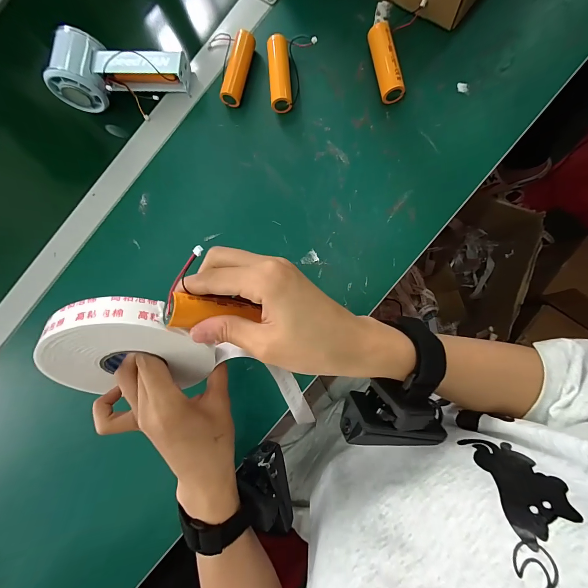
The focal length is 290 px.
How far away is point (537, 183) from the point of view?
2.807 ft

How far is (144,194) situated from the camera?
33.0 centimetres

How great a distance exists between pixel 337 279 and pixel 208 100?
25.4cm

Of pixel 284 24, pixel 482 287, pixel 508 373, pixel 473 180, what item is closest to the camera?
pixel 508 373

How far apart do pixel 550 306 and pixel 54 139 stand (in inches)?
55.89

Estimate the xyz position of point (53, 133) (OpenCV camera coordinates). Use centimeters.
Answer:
(-67.2, -44.8, 80.9)

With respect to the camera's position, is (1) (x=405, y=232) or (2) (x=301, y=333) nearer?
(2) (x=301, y=333)

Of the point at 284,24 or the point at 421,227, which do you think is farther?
the point at 284,24

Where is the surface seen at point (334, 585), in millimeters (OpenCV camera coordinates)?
(26, 188, 186)

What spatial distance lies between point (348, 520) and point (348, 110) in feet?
1.22

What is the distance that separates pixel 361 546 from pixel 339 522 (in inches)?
1.47

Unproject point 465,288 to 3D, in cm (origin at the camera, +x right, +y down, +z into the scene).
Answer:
(46.1, -1.4, 77.6)

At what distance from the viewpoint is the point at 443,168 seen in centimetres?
28.1

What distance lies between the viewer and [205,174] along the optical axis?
0.32 meters

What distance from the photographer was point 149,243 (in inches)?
12.90

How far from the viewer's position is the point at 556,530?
136 millimetres

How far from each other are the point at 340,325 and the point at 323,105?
25.7 centimetres

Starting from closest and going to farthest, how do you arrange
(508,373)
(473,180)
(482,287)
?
(508,373) → (473,180) → (482,287)

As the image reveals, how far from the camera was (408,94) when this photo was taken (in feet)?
0.95

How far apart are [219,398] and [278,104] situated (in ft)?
0.95

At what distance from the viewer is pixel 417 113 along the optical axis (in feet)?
0.94

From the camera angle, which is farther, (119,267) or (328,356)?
(119,267)

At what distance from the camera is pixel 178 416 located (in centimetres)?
19.8
